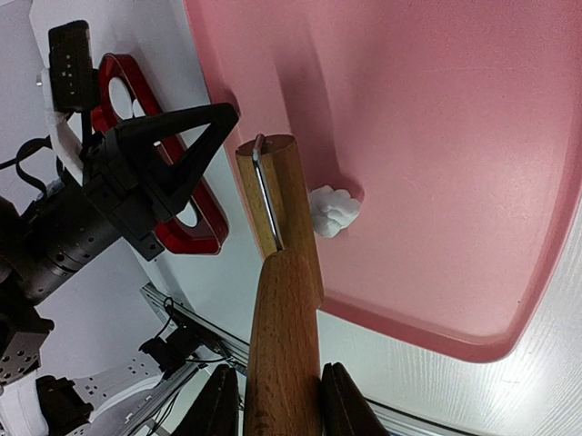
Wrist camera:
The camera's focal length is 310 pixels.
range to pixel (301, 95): 17 centimeters
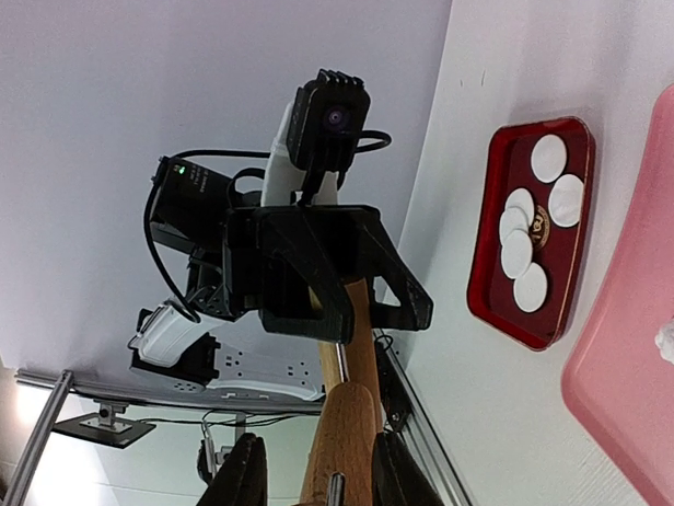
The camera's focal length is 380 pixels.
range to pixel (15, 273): 62 centimeters
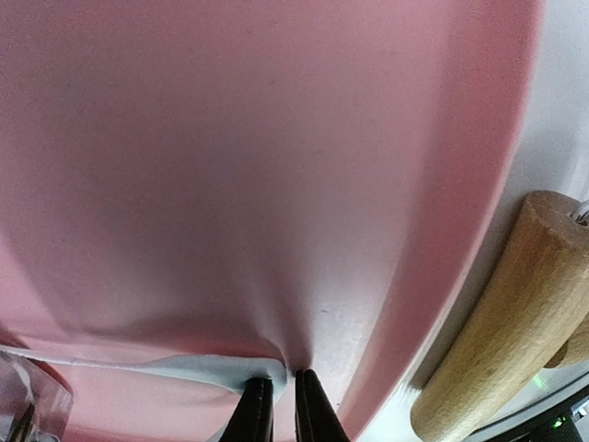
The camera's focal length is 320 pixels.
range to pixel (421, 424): 10 centimeters
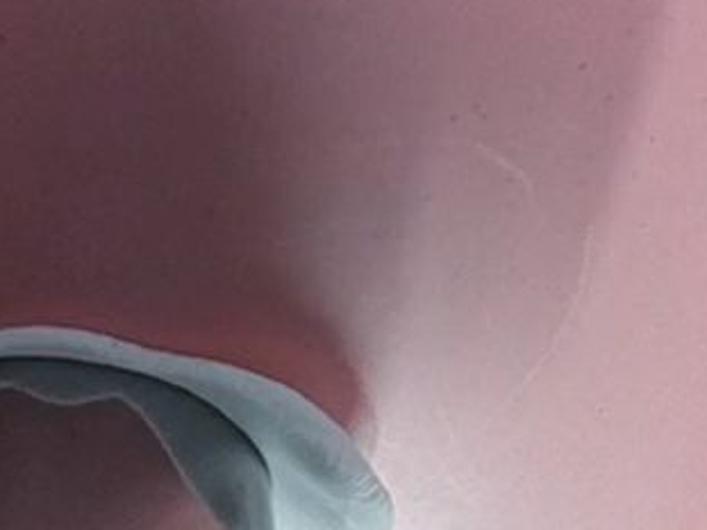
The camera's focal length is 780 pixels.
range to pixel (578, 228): 8 centimeters
